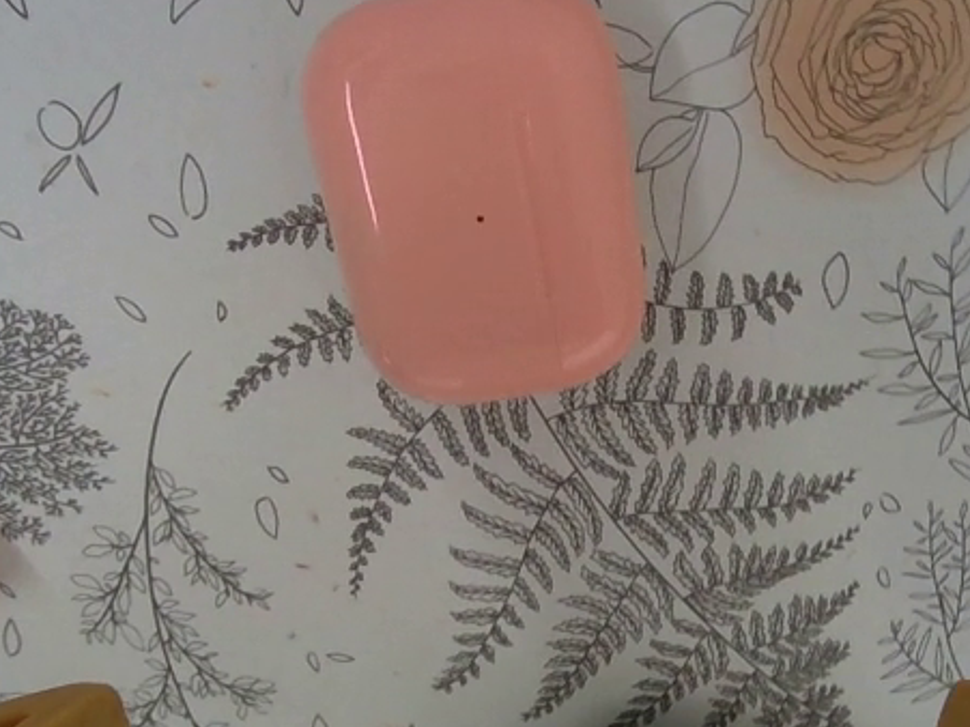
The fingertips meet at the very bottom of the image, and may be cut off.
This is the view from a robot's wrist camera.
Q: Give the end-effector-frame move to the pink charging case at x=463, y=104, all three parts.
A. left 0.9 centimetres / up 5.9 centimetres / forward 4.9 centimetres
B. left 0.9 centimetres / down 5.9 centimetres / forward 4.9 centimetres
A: A
